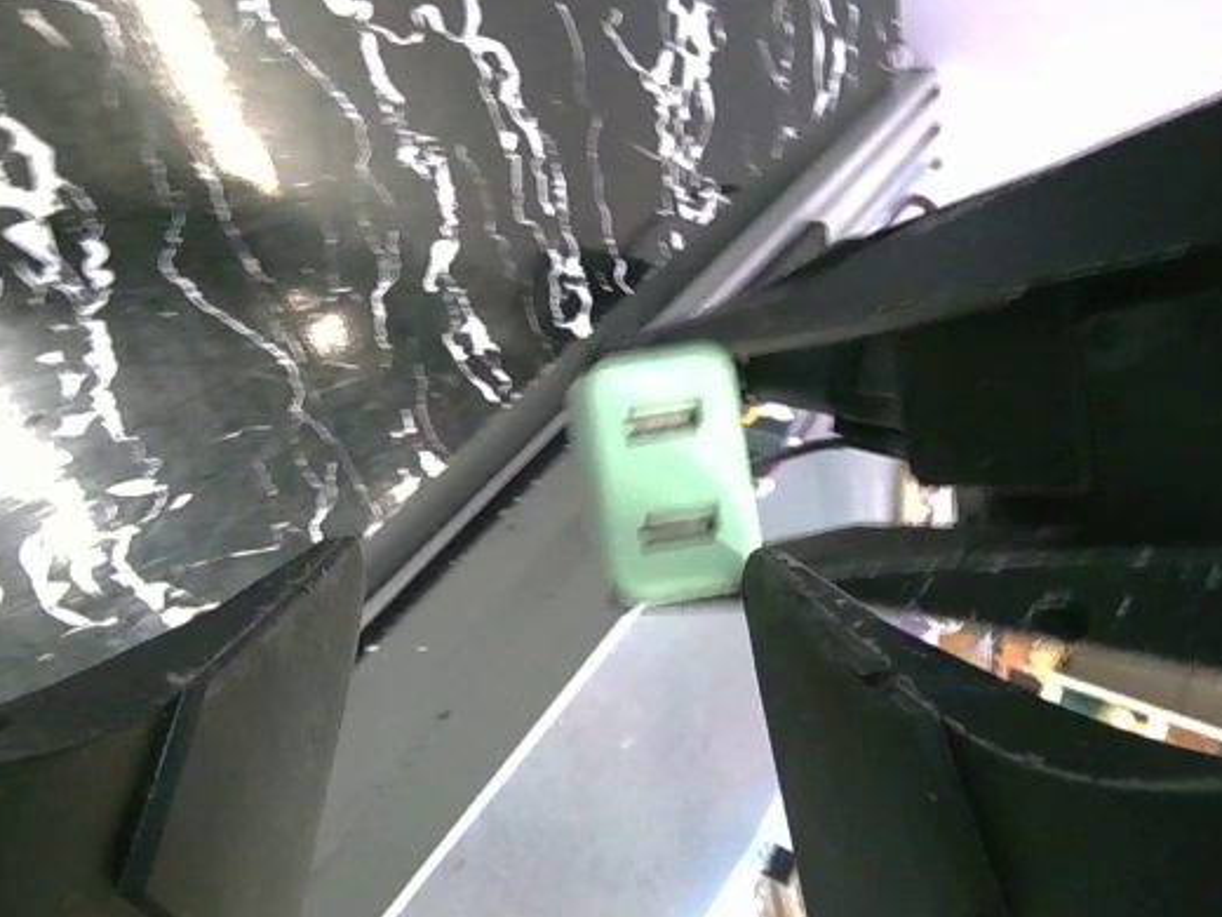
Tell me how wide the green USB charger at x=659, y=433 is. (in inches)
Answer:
1.1
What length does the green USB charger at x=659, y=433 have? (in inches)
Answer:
1.7
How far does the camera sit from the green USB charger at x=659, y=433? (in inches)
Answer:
6.1
